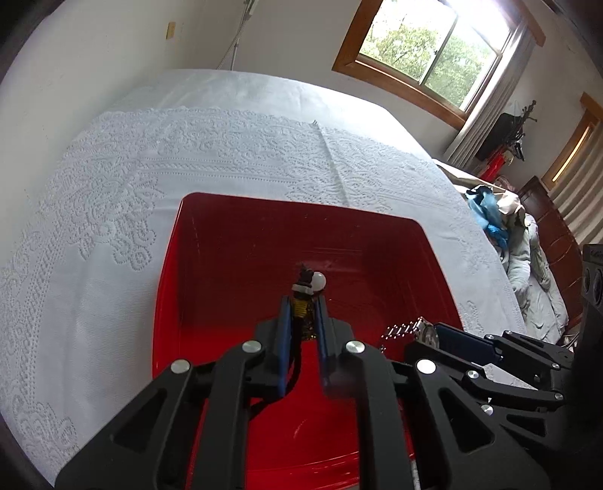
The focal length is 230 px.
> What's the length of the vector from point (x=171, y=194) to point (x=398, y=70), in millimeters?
Roughly 2002 millimeters in a straight line.
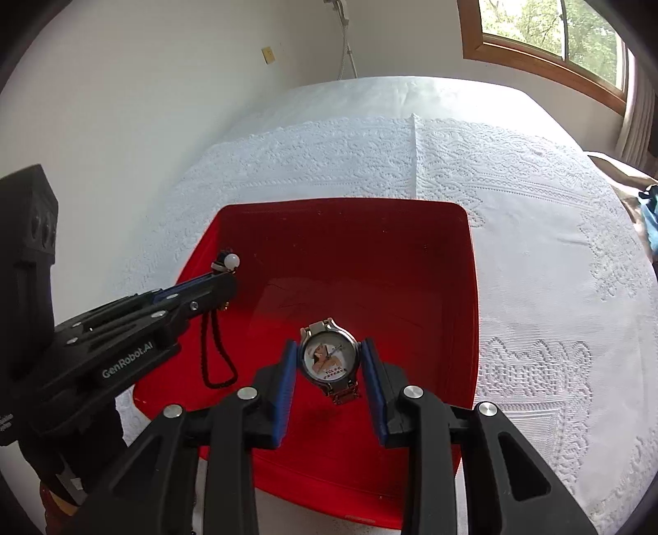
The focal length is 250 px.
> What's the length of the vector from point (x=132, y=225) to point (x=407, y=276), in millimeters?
Roughly 604 millimeters in a straight line.
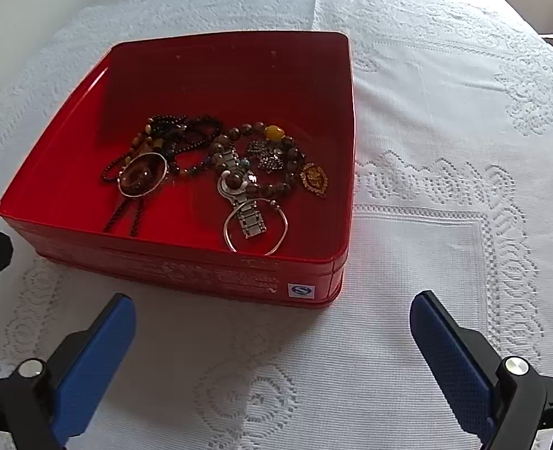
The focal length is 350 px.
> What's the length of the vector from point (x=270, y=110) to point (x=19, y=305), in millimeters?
Roughly 292 millimeters in a straight line.
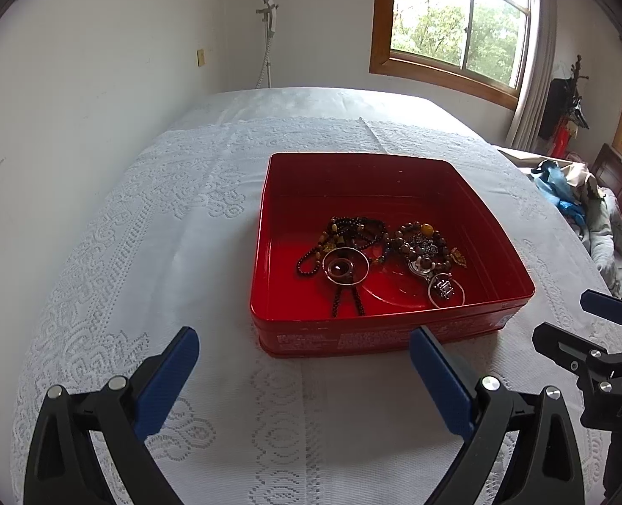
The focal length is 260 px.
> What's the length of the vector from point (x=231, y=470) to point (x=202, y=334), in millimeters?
Roughly 125 millimeters in a straight line.
